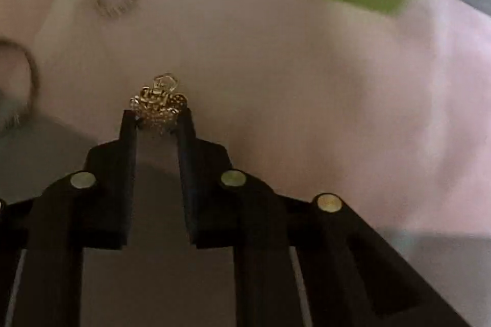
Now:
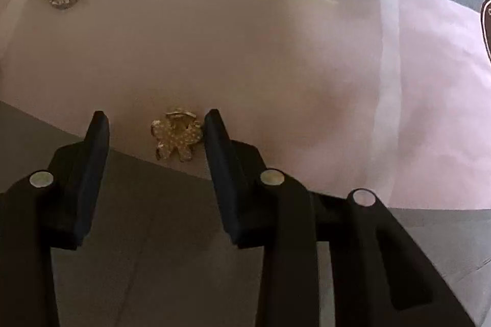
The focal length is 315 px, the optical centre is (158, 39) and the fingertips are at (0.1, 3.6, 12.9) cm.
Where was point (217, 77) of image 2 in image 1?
[269, 98]
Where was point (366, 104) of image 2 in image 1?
[412, 130]
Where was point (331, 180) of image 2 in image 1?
[374, 206]
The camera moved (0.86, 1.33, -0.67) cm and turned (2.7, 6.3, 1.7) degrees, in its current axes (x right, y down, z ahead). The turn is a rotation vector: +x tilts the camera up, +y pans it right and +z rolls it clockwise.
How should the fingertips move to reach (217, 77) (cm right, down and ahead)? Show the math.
Same point in image 1: (269, 98)
Lens distortion: too large to triangulate
Estimated depth: about 13.8 cm
Right of the camera = (x - centre x) * depth / focal length = (217 - 158) * 13.8 / 315 = 2.6 cm
Down from the camera = (y - centre y) * depth / focal length = (77 - 39) * 13.8 / 315 = 1.7 cm
Offset = (right, down, depth) - fingertips = (2.6, 1.7, 13.8) - (0.1, 3.6, 12.9) = (2.5, -1.9, 0.9) cm
Between the fingers? maybe
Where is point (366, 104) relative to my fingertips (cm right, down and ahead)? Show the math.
Same point in image 1: (412, 130)
Lens distortion: too large to triangulate
Estimated depth: about 12.2 cm
Right of the camera: about 9.8 cm
Down from the camera: about 3.1 cm
Offset = (right, down, depth) - fingertips = (9.8, 3.1, 12.2) - (0.1, 3.6, 12.9) = (9.7, -0.5, -0.7) cm
Between the fingers? no
